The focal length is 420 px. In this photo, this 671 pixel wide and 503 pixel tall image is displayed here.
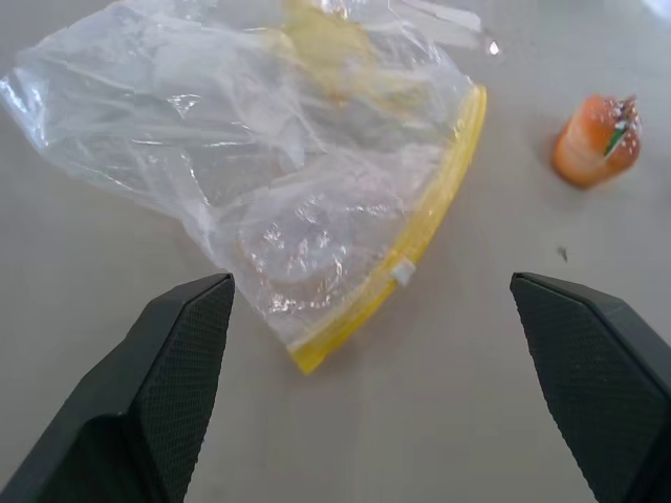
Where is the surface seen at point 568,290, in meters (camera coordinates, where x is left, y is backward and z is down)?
(-0.046, -0.082, 0.007)

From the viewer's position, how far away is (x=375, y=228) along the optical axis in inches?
6.33

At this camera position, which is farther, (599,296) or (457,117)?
(457,117)

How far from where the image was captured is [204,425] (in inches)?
3.10

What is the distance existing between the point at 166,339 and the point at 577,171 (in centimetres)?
26.9

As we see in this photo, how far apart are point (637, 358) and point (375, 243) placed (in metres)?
0.10

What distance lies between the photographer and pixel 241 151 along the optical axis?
15.9 cm

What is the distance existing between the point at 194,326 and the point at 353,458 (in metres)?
0.07

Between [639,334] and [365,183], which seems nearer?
[639,334]

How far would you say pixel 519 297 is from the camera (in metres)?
0.10

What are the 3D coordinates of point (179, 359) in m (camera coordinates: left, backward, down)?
(0.026, -0.069, 0.017)

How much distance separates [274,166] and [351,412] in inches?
3.66

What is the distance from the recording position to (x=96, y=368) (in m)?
0.06

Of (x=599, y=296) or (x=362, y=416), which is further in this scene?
(x=362, y=416)

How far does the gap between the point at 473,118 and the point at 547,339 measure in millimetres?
185

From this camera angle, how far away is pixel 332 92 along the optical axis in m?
0.21

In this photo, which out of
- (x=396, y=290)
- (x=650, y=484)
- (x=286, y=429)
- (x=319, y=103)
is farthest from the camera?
(x=319, y=103)

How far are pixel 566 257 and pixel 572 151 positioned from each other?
3.19 inches

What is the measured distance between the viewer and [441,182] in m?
0.19

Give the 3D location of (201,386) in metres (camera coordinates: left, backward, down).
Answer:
(0.025, -0.078, 0.025)

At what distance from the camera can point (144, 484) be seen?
6.1cm

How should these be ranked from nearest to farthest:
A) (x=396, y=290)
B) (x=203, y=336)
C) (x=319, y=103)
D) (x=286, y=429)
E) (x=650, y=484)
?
1. (x=650, y=484)
2. (x=203, y=336)
3. (x=286, y=429)
4. (x=396, y=290)
5. (x=319, y=103)

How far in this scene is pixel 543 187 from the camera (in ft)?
0.82
